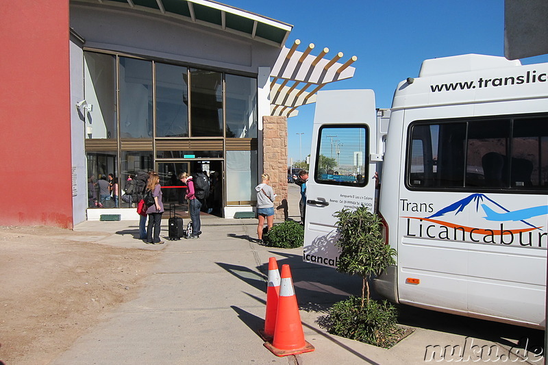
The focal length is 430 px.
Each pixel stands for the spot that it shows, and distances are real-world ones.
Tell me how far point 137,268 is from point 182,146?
805cm

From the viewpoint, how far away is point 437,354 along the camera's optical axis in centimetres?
433

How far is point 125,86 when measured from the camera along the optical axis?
50.5 feet

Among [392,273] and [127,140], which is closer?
[392,273]

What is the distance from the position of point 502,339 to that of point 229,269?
475 centimetres

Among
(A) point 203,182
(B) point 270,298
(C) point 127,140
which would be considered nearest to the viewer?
(B) point 270,298

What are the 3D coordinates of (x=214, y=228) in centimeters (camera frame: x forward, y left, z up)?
(1360, 190, -146)

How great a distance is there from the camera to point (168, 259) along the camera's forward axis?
897cm

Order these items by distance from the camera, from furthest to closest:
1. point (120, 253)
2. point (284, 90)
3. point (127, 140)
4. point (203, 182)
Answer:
point (284, 90)
point (127, 140)
point (203, 182)
point (120, 253)

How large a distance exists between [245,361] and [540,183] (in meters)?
3.29

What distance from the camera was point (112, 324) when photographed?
523 centimetres

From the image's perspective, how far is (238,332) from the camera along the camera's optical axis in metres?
4.90

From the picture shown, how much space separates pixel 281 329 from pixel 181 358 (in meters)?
1.01

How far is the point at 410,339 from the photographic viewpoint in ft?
15.5

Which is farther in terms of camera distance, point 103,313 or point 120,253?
point 120,253

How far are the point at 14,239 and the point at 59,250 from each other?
163 centimetres

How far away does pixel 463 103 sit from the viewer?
4531 mm

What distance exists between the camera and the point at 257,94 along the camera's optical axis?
52.8ft

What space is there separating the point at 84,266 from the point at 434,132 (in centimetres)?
612

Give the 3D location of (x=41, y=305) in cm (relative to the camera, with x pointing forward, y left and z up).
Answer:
(542, 294, -156)

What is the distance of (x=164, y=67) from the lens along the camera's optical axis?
15617 mm

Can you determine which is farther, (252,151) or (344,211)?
(252,151)

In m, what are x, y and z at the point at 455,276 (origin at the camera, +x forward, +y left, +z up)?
(4.48, -1.90, -0.98)
